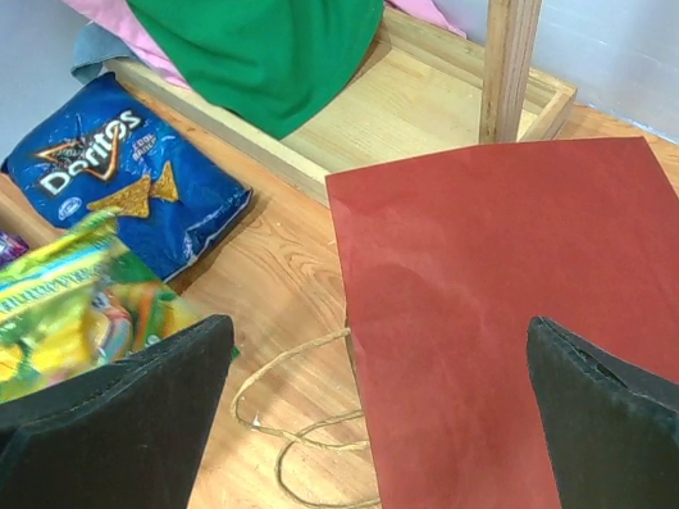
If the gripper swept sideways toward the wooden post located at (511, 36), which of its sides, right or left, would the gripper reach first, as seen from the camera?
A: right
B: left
B

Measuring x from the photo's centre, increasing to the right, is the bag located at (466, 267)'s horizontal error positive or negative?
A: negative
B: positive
B

